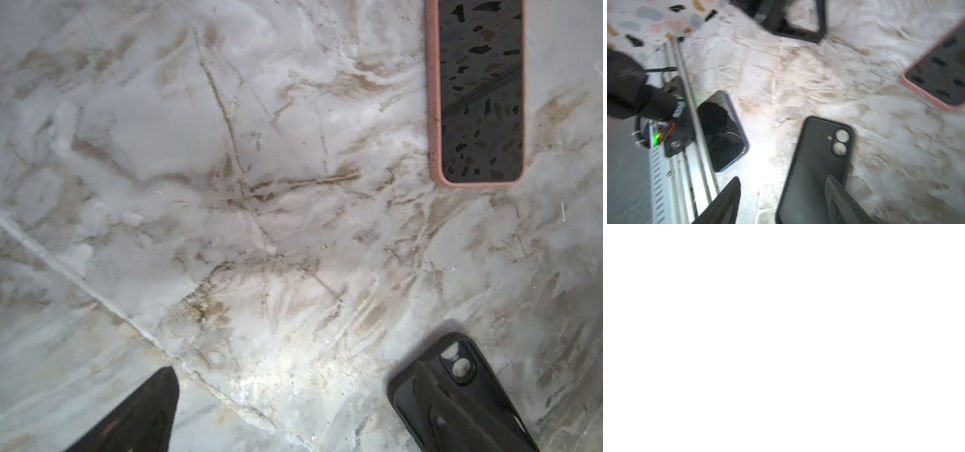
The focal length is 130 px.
1. How should I move — left/right, up/down — so the gripper aims at the pink case near column 922, row 94?
[1] left by 19.1 cm / down by 3.0 cm
[2] right by 19.1 cm / up by 3.0 cm
[3] left by 19.1 cm / up by 3.0 cm
[4] right by 19.1 cm / down by 3.0 cm
2
2. Which direction, left or right, aligns the end effector with the bare dark phone near column 721, row 132?
[1] left
[2] right
1
3. Report the distance the bare dark phone near column 721, row 132 lies ahead of the fingertips along the gripper's heading.
[1] 13.6 cm
[2] 6.2 cm
1
4. Tell me the distance from the camera to the pink case near column 922, row 94.
[1] 35.1 cm
[2] 17.0 cm
2
